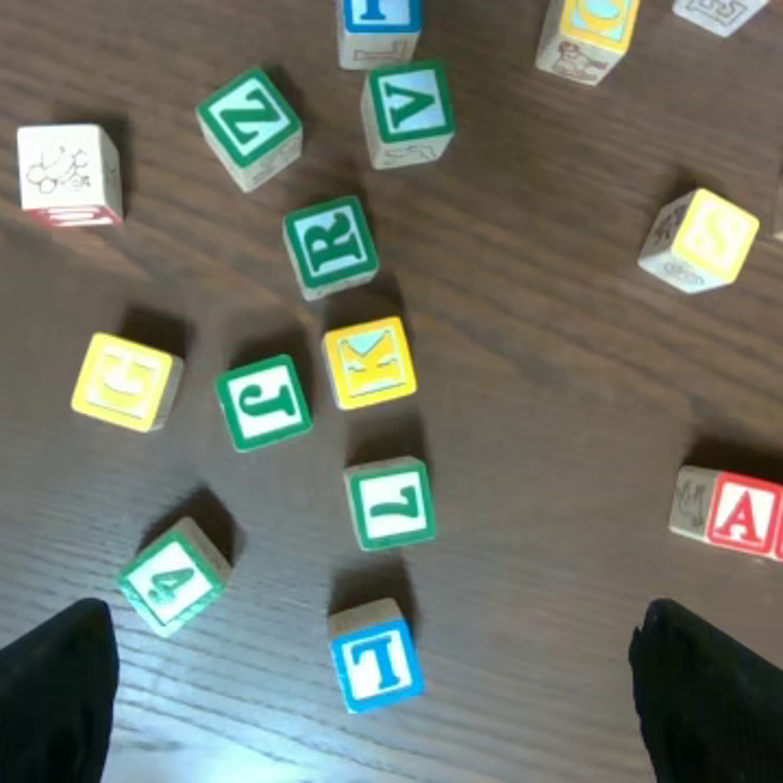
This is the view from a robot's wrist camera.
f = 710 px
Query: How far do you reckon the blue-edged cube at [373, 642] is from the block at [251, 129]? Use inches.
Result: 7.8
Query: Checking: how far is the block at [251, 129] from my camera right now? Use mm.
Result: 265
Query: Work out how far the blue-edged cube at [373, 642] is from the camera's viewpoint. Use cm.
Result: 26.7
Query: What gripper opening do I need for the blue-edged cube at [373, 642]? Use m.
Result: 0.030
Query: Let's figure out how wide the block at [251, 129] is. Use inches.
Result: 1.3
